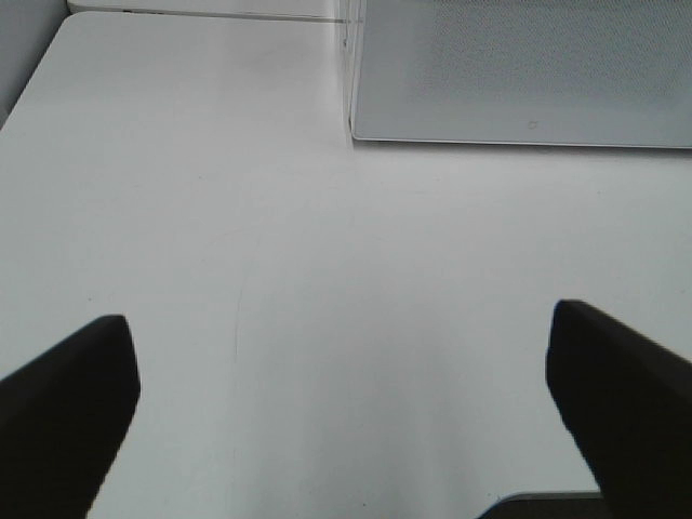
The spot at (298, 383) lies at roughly 37.5 cm from the camera.
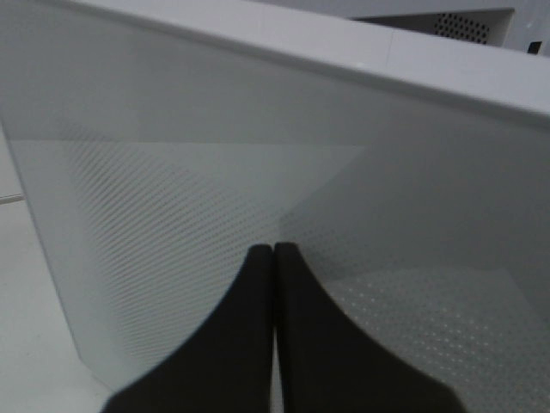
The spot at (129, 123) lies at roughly 14.4 cm from the camera.
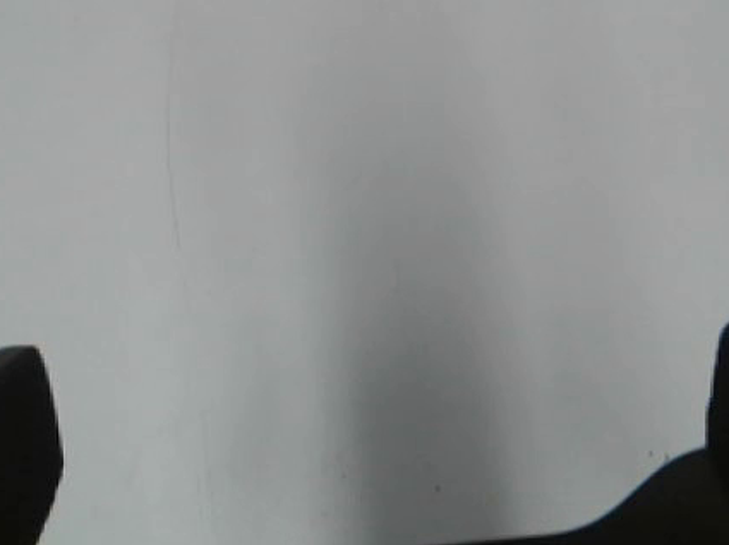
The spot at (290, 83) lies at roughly 32.3 cm from the camera.
